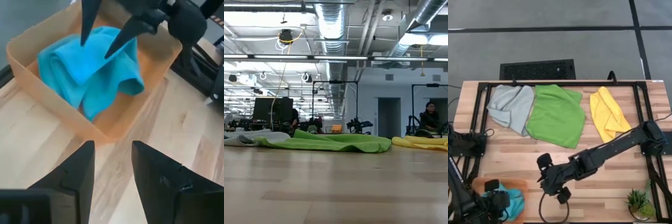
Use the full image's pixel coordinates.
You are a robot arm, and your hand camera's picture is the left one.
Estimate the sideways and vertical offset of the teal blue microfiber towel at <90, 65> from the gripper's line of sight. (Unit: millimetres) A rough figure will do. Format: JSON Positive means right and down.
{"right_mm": -17, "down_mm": -17}
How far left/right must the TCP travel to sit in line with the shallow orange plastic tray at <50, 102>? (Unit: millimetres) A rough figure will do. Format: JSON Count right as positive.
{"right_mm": -71}
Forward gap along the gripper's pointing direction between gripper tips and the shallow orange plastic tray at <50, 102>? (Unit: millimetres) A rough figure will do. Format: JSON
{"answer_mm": 166}
